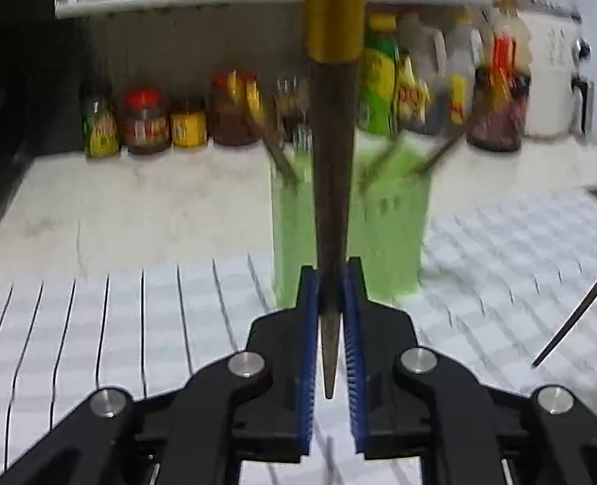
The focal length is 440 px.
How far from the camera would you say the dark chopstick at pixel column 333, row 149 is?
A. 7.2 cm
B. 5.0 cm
A
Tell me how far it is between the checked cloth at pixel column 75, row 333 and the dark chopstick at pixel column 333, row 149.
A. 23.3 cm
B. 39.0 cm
B
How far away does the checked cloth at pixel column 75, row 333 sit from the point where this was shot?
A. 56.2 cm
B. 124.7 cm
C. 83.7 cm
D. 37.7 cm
D
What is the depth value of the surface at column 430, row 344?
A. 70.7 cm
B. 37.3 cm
B
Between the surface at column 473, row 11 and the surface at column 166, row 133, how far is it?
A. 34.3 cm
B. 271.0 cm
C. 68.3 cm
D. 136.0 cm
C
